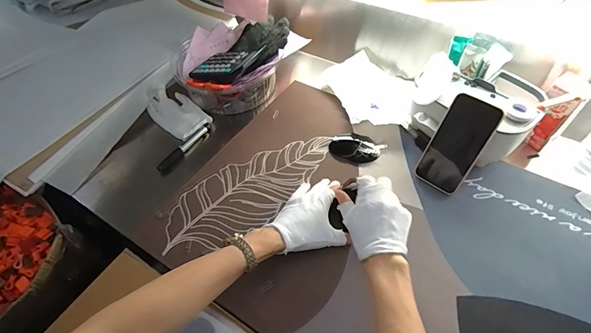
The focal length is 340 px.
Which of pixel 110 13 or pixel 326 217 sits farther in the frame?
pixel 110 13

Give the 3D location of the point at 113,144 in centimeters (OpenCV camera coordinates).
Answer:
(-36.5, -4.3, 69.0)

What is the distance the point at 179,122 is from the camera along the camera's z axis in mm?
711

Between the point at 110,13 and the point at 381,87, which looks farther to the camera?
the point at 110,13

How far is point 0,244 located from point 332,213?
63.0 cm

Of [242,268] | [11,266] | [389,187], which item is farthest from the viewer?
[11,266]

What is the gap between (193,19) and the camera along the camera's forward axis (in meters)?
0.929

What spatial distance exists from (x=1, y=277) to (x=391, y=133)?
2.519 feet

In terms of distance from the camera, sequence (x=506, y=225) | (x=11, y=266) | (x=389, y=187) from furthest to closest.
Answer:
(x=11, y=266), (x=506, y=225), (x=389, y=187)

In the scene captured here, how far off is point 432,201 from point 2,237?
798mm

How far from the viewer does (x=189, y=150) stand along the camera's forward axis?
68.4 cm

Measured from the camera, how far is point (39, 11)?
1.006 metres

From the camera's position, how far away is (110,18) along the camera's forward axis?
860 mm

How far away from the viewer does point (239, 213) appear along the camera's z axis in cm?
58.7

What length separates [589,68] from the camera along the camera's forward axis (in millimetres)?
621

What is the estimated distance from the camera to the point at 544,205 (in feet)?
1.880

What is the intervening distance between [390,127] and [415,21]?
225 millimetres

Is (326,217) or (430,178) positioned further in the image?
(430,178)

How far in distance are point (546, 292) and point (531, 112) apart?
0.274 metres

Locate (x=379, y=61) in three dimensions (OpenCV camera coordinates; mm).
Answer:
(197, -246, 806)

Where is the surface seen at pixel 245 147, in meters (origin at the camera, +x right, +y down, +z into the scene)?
(-0.096, -0.037, 0.667)

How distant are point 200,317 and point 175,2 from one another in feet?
2.552

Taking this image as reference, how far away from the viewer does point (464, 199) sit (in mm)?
585
